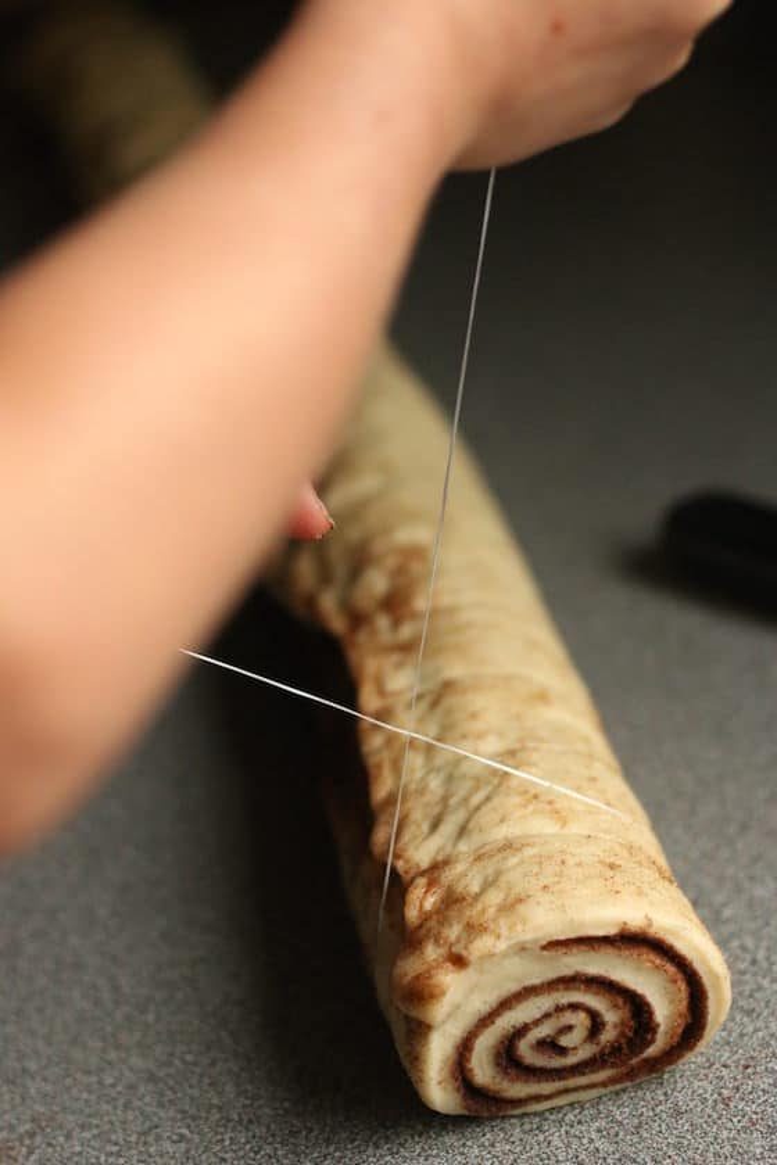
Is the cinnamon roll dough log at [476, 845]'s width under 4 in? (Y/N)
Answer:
Y
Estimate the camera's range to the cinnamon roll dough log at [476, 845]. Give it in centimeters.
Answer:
49.4 cm
